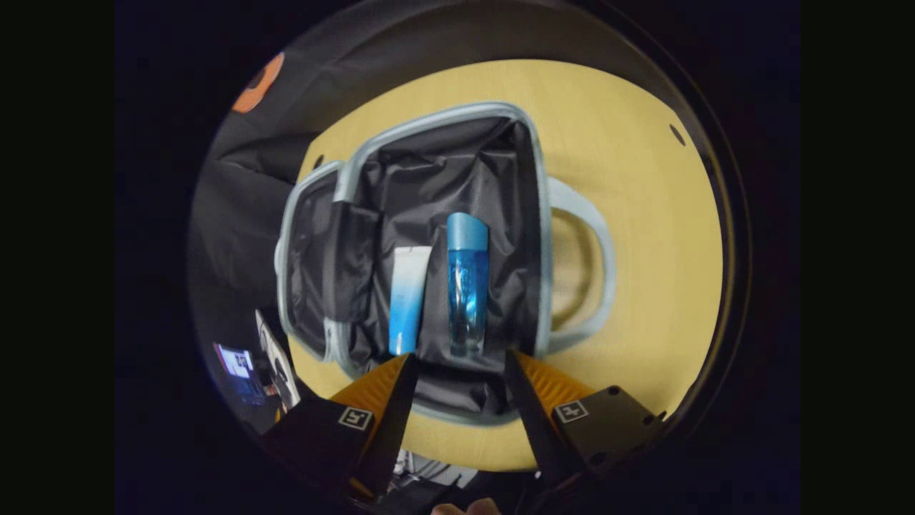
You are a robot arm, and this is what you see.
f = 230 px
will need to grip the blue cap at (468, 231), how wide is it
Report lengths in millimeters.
37 mm

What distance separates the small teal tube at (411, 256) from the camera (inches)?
9.7 in

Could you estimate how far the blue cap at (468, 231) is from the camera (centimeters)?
20.0 cm

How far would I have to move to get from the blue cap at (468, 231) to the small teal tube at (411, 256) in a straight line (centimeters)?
8.1 cm

